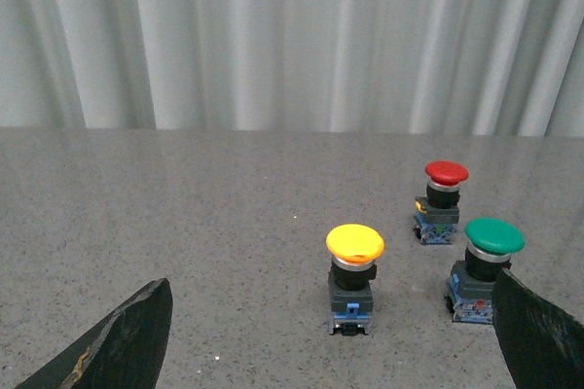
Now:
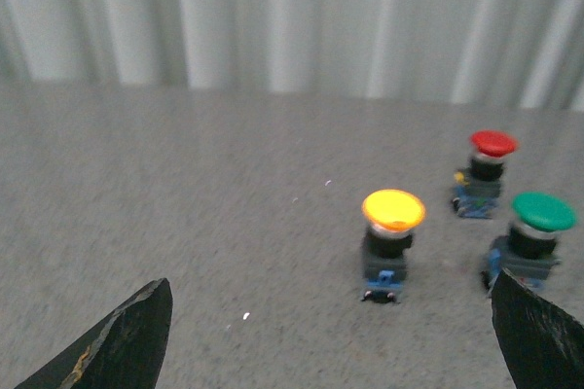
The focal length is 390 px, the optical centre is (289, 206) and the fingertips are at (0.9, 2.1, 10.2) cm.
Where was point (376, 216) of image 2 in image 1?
[338, 251]
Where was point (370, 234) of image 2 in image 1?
[334, 268]
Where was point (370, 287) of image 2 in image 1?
[338, 320]
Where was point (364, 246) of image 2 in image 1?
[330, 280]
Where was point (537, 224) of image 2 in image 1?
[489, 248]
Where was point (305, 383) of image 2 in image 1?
out of view
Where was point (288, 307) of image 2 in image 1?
[259, 347]
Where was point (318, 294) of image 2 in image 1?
[288, 330]
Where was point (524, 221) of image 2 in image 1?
[476, 246]
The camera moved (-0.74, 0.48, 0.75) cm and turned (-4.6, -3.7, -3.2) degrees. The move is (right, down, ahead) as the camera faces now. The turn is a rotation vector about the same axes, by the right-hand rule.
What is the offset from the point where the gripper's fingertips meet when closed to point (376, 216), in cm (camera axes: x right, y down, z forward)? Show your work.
Same point in image 1: (338, 251)
Lens distortion: small
Without the rotation = (338, 251) rotated by (4.6, 3.7, 3.2) degrees = (362, 223)
Disparity in x = 362 − 376 = -14 px
Pixels from centre = 362 − 289 = 73 px
Depth = (focal length × move right − pixels from centre × move ahead) ÷ disparity = (390 × (-0.74) − 73 × 0.75) ÷ (-14) = (-288.6 − 54.75) ÷ (-14) = -343.35 ÷ (-14) = 24.5 cm
Right of the camera = (x − centre x) × depth ÷ focal length = (376 − 289) × 24.5 ÷ 390 = 5.5 cm
Down from the camera = (y − centre y) × depth ÷ focal length = (216 − 206) × 24.5 ÷ 390 = 0.6 cm
From the fingertips = (right, down, depth) − fingertips = (5.5, 0.6, 24.5) − (0.9, 2.1, 10.2) = (4.6, -1.5, 14.3) cm
Is that point where the fingertips would close? no
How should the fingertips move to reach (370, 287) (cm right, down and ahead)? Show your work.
Same point in image 1: (338, 320)
Lens distortion: small
Without the rotation = (338, 320) rotated by (4.6, 3.7, 3.2) degrees = (357, 291)
Disparity in x = 357 − 370 = -13 px
Pixels from centre = 357 − 289 = 68 px
Depth = (focal length × move right − pixels from centre × move ahead) ÷ disparity = (390 × (-0.74) − 68 × 0.75) ÷ (-13) = (-288.6 − 51) ÷ (-13) = -339.6 ÷ (-13) = 26.1 cm
Right of the camera = (x − centre x) × depth ÷ focal length = (370 − 289) × 26.1 ÷ 390 = 5.4 cm
Down from the camera = (y − centre y) × depth ÷ focal length = (287 − 206) × 26.1 ÷ 390 = 5.4 cm
From the fingertips = (right, down, depth) − fingertips = (5.4, 5.4, 26.1) − (0.9, 2.1, 10.2) = (4.5, 3.3, 15.9) cm
Is that point where the fingertips would close? no
